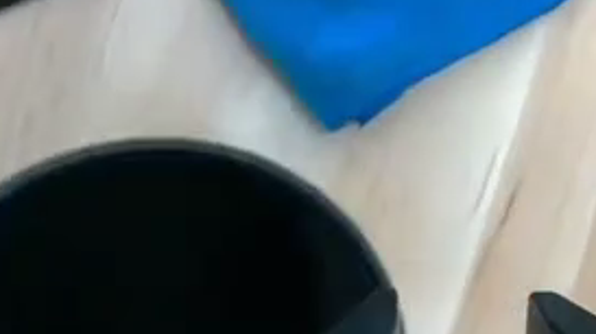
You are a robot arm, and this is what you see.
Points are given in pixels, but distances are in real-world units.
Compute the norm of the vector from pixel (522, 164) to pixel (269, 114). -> The Euclidean distance from pixel (522, 164) to pixel (269, 114) measures 4 inches.
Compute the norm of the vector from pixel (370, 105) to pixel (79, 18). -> The Euclidean distance from pixel (370, 105) to pixel (79, 18) measures 4 inches.
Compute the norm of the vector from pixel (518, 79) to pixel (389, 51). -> The Euclidean distance from pixel (518, 79) to pixel (389, 51) measures 2 inches.
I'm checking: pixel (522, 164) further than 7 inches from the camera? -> yep
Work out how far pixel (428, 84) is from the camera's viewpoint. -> Pixel (428, 84) appears at a camera distance of 10 inches.
